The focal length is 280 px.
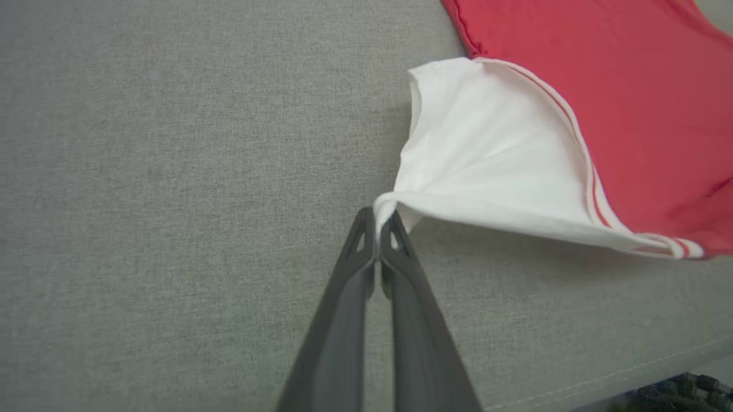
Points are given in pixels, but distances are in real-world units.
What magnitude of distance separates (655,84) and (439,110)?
0.22 meters

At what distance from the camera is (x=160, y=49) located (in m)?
0.19

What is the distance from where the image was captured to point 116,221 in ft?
0.47

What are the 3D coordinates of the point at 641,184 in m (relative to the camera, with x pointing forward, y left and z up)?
(0.183, -0.187, 0.009)

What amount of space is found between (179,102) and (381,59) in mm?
136

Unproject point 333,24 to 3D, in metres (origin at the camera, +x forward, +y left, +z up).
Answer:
(0.209, 0.024, 0.131)

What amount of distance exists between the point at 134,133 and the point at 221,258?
97 millimetres

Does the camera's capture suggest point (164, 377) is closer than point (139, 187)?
Yes

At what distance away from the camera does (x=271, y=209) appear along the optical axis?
0.15 metres

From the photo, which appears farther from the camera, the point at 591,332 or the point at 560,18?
the point at 560,18

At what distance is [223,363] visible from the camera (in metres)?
0.13

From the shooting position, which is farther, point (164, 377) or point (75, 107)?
point (75, 107)

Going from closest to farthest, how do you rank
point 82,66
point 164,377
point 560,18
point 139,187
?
point 164,377
point 139,187
point 82,66
point 560,18

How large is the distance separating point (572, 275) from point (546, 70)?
6.02 inches

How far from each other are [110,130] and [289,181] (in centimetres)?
11.3

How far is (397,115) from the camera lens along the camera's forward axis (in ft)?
0.60

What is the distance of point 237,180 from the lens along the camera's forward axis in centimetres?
15.7

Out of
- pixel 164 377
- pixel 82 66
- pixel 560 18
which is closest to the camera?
pixel 164 377

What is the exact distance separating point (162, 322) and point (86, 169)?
99 millimetres

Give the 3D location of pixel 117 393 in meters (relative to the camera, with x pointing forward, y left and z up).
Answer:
(0.121, 0.115, -0.091)

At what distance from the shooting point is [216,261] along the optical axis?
143 mm

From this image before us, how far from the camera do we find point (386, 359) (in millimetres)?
140

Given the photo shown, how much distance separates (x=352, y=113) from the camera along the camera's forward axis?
0.18 metres
